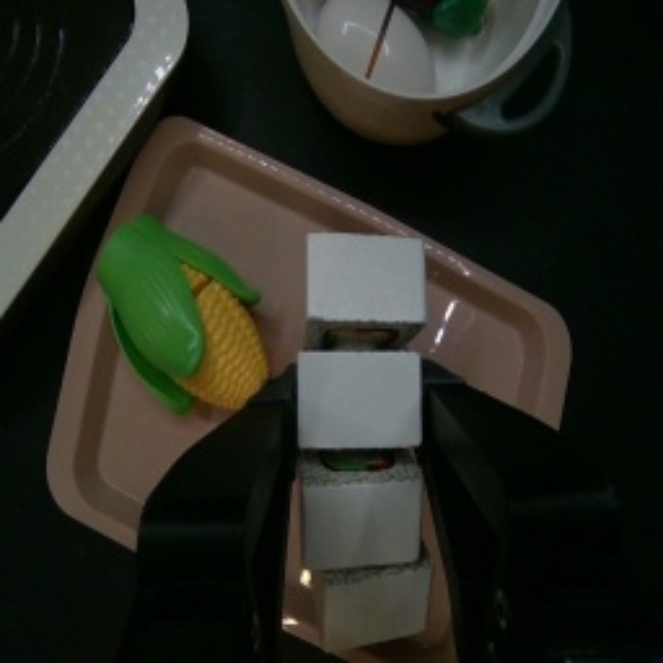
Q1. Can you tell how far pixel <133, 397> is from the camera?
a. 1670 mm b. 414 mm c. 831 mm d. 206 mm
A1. d.

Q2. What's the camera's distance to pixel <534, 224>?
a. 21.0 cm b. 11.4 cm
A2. a.

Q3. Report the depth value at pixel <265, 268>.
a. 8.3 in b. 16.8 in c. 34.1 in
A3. a.

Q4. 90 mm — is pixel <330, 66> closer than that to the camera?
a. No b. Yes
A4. a.

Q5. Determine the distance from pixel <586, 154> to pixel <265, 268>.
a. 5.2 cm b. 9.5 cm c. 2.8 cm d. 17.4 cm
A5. d.

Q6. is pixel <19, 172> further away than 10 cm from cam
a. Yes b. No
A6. a.

